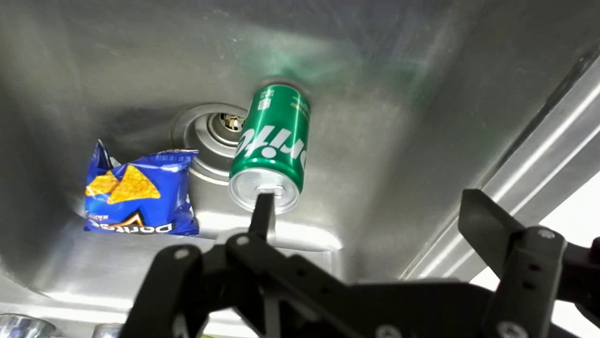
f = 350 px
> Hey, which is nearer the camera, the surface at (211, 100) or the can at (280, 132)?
the can at (280, 132)
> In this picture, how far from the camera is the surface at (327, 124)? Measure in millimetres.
approx. 315 mm
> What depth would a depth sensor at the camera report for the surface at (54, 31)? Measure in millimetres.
approx. 270 mm
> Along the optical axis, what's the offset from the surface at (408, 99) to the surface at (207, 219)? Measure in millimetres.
approx. 104 mm
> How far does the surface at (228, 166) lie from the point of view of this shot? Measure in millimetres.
approx. 361 mm
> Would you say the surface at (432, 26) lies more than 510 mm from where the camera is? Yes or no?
no
